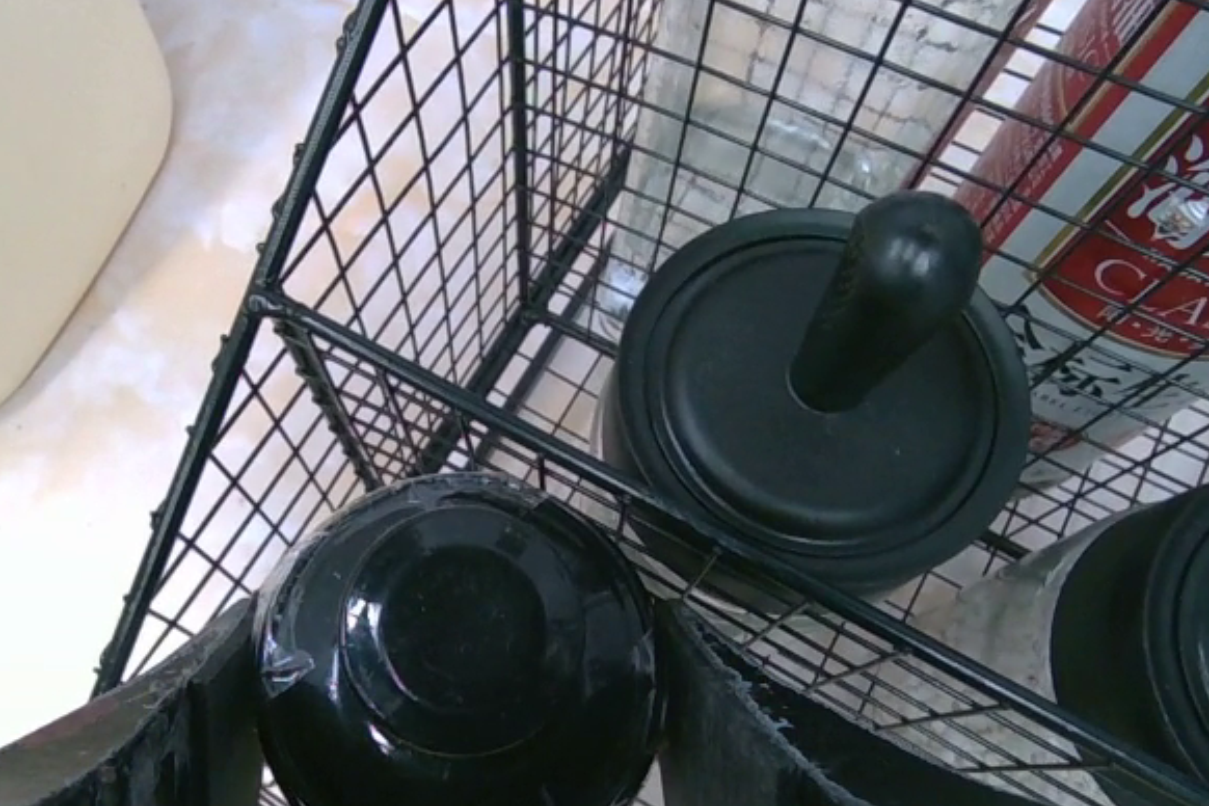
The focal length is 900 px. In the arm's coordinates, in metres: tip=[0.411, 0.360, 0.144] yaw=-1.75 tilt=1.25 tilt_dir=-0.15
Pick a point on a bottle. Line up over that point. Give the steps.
Bottle: at (1137, 331)
Going straight down, the gripper lands at: (469, 618)
Gap right in the picture ≈ 0.112 m
Gap up in the picture ≈ 0.045 m
Picture right, in the arm's axes = (cos(yaw), sin(yaw)) = (cos(-1.75), sin(-1.75)) = (-0.178, -0.984)
Picture up, in the arm's axes = (-sin(yaw), cos(yaw)) = (0.984, -0.178)
Move = gap right × picture right + gap up × picture up = 0.112 × (-0.178, -0.984) + 0.045 × (0.984, -0.178) = (0.024, -0.118) m
Target = tip + move = (0.411, 0.360) + (0.024, -0.118) = (0.435, 0.242) m
Length of the move = √(0.024² + (-0.118)²) = 0.120 m
Already lined up (within 0.02 m)? 0.120 ≥ 0.02, so no
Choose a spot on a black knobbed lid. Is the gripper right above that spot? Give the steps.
Black knobbed lid: at (819, 389)
Going straight down, the gripper lands at: (469, 618)
Gap right in the picture ≈ 0.051 m
Gap up in the picture ≈ 0.025 m
Picture right, in the arm's axes = (cos(yaw), sin(yaw)) = (cos(-1.75), sin(-1.75)) = (-0.178, -0.984)
Picture up, in the arm's axes = (-sin(yaw), cos(yaw)) = (0.984, -0.178)
Move = gap right × picture right + gap up × picture up = 0.051 × (-0.178, -0.984) + 0.025 × (0.984, -0.178) = (0.016, -0.055) m
Target = tip + move = (0.411, 0.360) + (0.016, -0.055) = (0.427, 0.305) m
Length of the move = √(0.016² + (-0.055)²) = 0.057 m
Lined up (within 0.02 m)? 0.057 ≥ 0.02, so no
